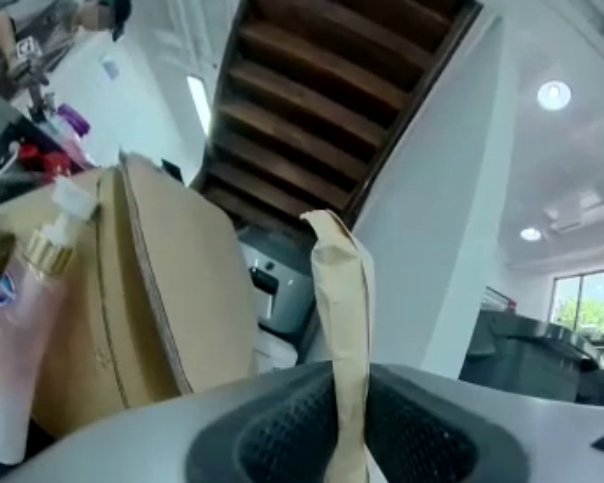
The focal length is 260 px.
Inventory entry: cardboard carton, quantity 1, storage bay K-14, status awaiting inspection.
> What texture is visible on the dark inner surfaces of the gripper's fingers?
A dimpled, mesh-like texture
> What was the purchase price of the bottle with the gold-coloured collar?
The photo does not show what the bottle cost, so its price cannot be determined.
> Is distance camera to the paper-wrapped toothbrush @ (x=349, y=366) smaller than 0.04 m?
no
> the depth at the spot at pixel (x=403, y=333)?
0.58 m
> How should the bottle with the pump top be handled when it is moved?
It should be held by its body and kept upright, without pressing on the pump.
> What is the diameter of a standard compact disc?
A standard compact disc is 12 centimetres in diameter.
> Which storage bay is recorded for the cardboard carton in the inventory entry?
Bay K-14
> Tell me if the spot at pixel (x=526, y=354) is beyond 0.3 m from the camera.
yes
